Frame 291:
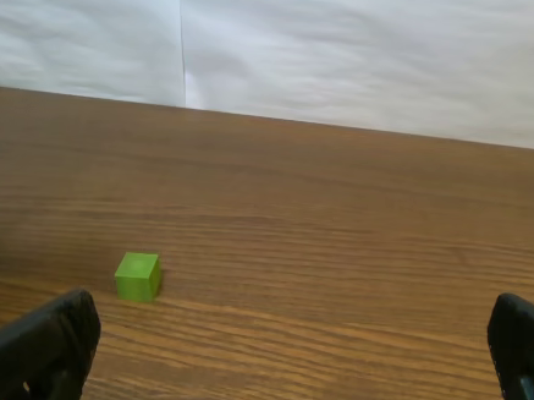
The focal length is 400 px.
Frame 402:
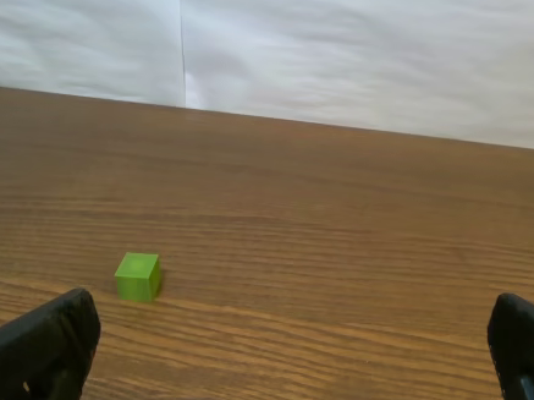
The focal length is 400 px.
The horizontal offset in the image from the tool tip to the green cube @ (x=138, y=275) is 4.8 inches left.
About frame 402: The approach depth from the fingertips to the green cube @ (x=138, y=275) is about 6.5 inches.
